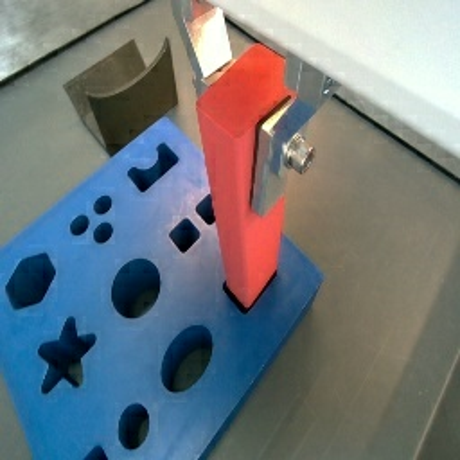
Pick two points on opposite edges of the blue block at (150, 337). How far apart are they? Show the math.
Physical size ≈ 22.8 cm
Opposite edges: (36, 223), (229, 416)
Size in pixels = √((229 - 36)² + (416 - 223)²) = 273 px
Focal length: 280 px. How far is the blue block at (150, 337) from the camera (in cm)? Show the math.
Distance = focal length × physical size / size in pixels = 280 × 22.8 / 273 = 23.4 cm
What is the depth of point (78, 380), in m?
0.255
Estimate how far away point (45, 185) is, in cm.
35.9
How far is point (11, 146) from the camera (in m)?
0.391
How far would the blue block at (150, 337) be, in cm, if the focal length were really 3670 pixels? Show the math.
Distance = focal length × physical size / size in pixels = 3670 × 22.8 / 273 = 306.5 cm
